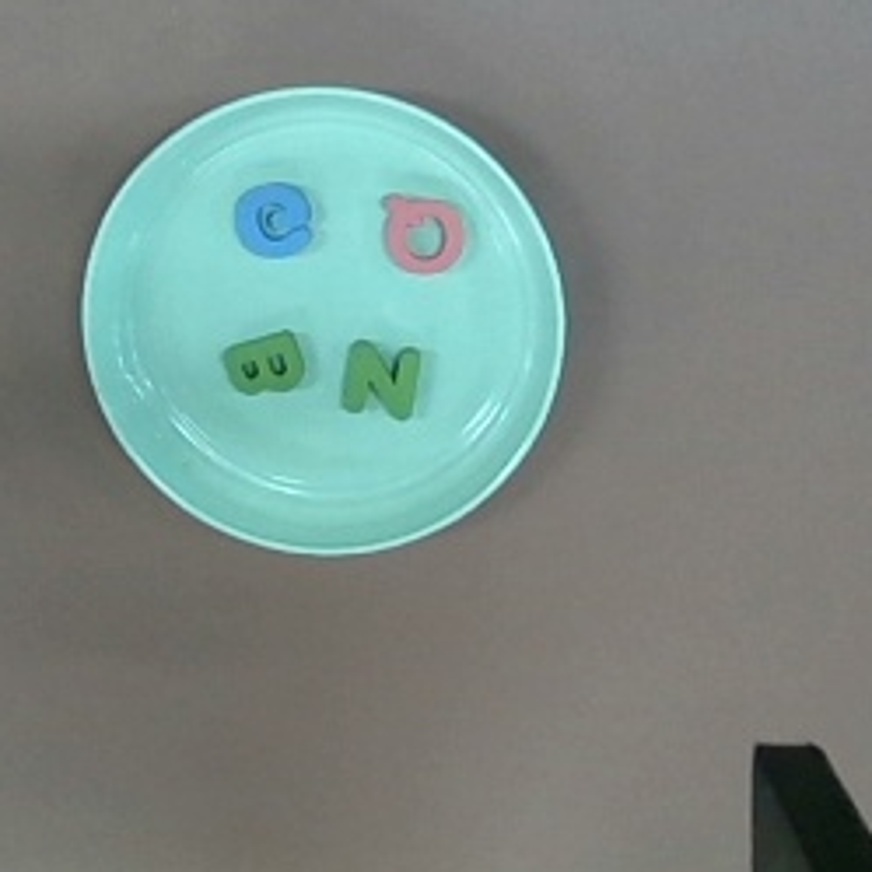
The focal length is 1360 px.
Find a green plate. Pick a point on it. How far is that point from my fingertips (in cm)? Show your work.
Where the fingertips would meet: at (353, 772), depth ≈ 16.4 cm
Green plate: at (320, 281), depth ≈ 57.1 cm
Ahead = object depth - fingertip depth = 57.1 - 16.4 = 40.7 cm
Right of the fingertips ≈ -4.0 cm
Down from the fingertips ≈ -5.8 cm
Distance = √(ahead² + right² + down²) = √(40.7² + (-4.0)² + (-5.8)²) = 41.3 cm
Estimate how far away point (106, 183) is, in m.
0.572
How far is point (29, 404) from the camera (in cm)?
59.3
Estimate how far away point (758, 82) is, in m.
0.553
